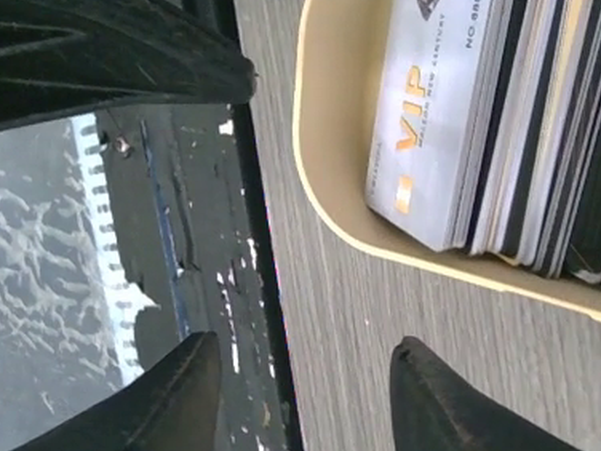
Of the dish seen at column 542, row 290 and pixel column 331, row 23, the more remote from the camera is pixel column 331, row 23.
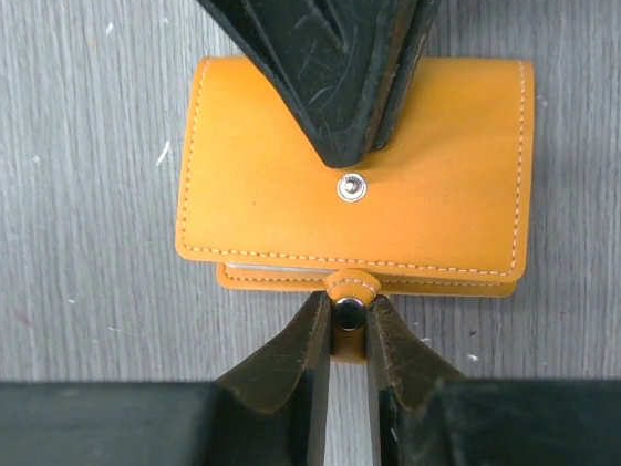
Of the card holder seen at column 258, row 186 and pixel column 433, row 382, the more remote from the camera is the card holder seen at column 258, row 186.
